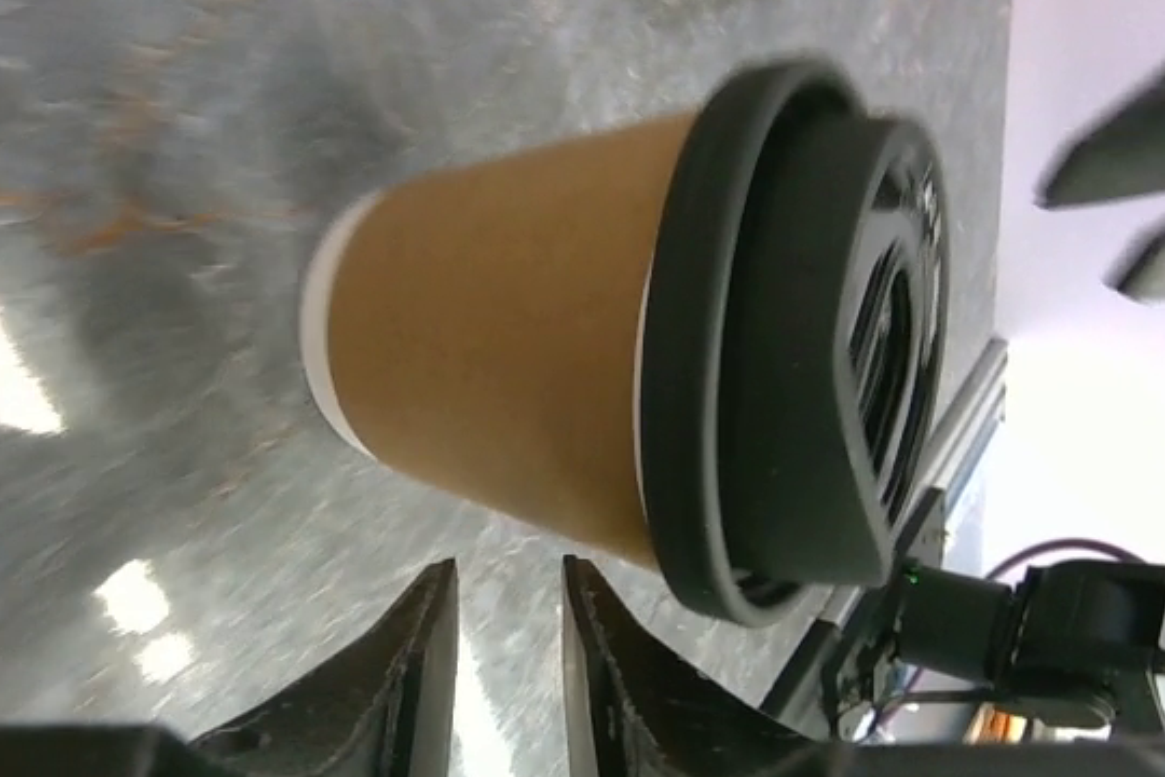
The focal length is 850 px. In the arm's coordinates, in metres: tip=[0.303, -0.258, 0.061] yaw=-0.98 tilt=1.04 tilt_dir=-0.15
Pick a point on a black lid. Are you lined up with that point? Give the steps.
Black lid: pixel (790, 365)
Going straight down, the gripper lands at: (321, 530)
Gap right in the picture ≈ -0.003 m
Gap up in the picture ≈ 0.041 m
Picture right, in the arm's axes = (cos(yaw), sin(yaw)) = (cos(-0.98), sin(-0.98)) = (0.557, -0.830)
Picture up, in the arm's axes = (-sin(yaw), cos(yaw)) = (0.830, 0.557)
Move = gap right × picture right + gap up × picture up = -0.003 × (0.557, -0.830) + 0.041 × (0.830, 0.557) = (0.032, 0.025) m
Target = tip + move = (0.303, -0.258) + (0.032, 0.025) = (0.335, -0.233) m
Distance to move = √(0.032² + 0.025²) = 0.041 m
Lined up (within 0.02 m)? 0.041 ≥ 0.02, so no
